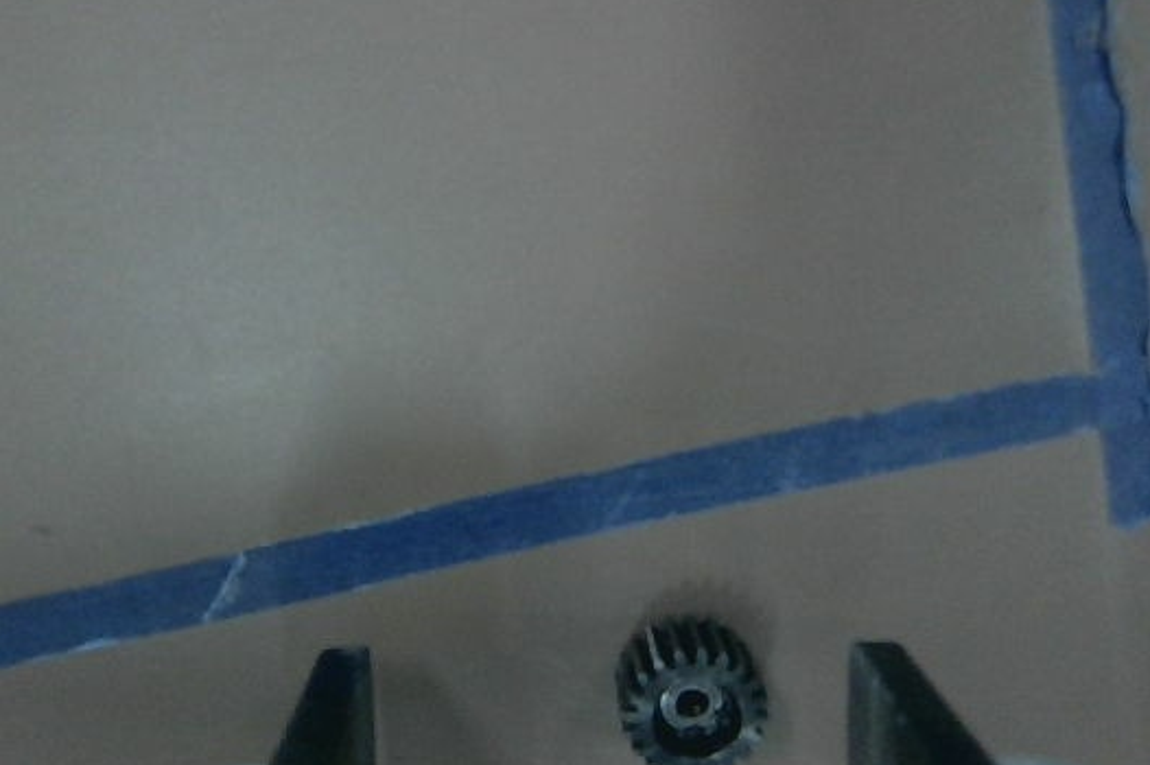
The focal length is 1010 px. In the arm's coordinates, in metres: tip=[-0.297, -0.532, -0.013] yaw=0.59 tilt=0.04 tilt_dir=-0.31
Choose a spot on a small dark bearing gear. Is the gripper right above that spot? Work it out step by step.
Small dark bearing gear: at (691, 700)
Where the gripper would land: (607, 686)
Error right in the picture ≈ 0.012 m
Error up in the picture ≈ -0.001 m
Picture right, in the arm's axes = (cos(yaw), sin(yaw)) = (cos(0.59), sin(0.59)) = (0.831, 0.556)
Picture up, in the arm's axes = (-sin(yaw), cos(yaw)) = (-0.556, 0.831)
Move = error right · picture right + error up · picture up = 0.012 · (0.831, 0.556) + (-0.001) · (-0.556, 0.831) = (0.011, 0.006) m
New position = tip + move = (-0.297, -0.532) + (0.011, 0.006) = (-0.286, -0.526) m
Distance to move = √(0.011² + 0.006²) = 0.013 m
Lined up (within 0.02 m)? 0.013 < 0.02, so yes
